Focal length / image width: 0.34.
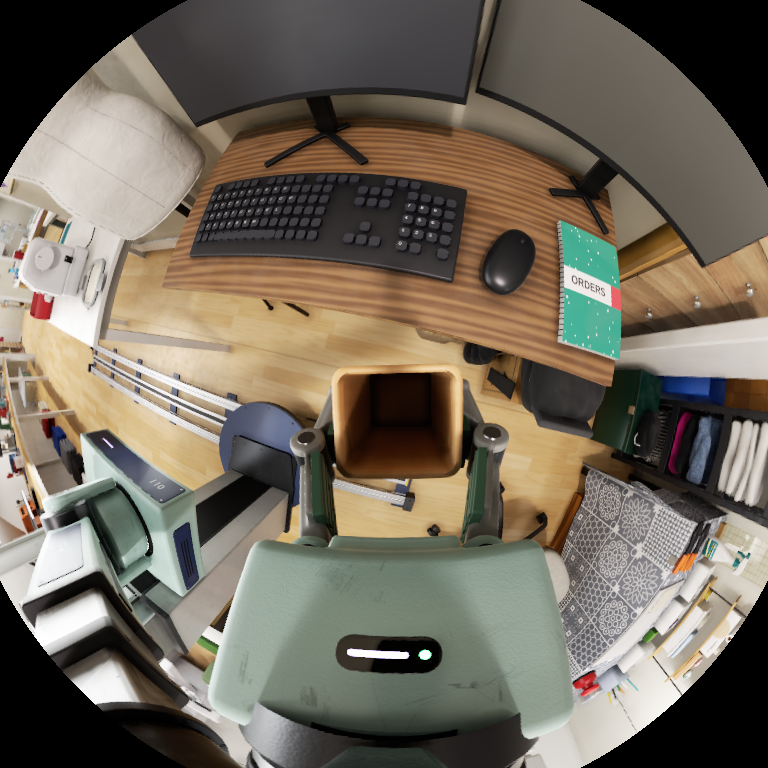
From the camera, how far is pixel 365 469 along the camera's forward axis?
0.102 metres

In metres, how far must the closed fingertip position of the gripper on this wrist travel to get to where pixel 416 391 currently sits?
0.054

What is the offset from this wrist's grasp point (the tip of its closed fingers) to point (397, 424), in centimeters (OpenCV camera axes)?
(0.2, 1.5, 5.2)

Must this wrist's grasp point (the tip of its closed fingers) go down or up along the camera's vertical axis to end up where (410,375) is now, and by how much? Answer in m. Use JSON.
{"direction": "up", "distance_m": 0.021}

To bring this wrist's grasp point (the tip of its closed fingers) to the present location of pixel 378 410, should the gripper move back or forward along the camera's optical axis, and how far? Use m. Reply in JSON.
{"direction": "forward", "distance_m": 0.054}

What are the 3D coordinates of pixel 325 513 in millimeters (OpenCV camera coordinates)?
(-19, 41, 74)

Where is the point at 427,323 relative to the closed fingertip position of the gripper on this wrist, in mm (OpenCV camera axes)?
(46, -91, 183)

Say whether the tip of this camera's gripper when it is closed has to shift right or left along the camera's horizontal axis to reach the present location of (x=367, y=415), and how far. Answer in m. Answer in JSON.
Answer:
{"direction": "left", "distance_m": 0.019}

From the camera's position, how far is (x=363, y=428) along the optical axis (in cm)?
15.3

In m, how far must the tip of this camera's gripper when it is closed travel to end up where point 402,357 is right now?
0.933

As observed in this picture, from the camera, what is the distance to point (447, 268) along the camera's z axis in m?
0.302

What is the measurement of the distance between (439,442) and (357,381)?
5.5cm

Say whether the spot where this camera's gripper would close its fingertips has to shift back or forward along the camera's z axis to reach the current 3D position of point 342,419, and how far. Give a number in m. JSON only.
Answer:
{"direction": "back", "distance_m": 0.033}

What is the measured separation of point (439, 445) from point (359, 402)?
49 millimetres

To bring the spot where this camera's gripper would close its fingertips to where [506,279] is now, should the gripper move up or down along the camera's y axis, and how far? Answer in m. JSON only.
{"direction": "up", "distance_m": 0.142}

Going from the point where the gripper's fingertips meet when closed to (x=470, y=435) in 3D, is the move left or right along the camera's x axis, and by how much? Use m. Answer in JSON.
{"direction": "right", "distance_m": 0.030}

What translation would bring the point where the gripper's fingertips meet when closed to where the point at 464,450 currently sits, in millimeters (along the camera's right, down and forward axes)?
(27, 14, -29)

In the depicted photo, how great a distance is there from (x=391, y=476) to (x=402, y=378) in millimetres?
98

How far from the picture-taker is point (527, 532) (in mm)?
1044

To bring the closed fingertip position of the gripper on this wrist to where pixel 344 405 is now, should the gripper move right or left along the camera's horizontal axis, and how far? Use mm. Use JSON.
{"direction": "left", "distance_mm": 25}
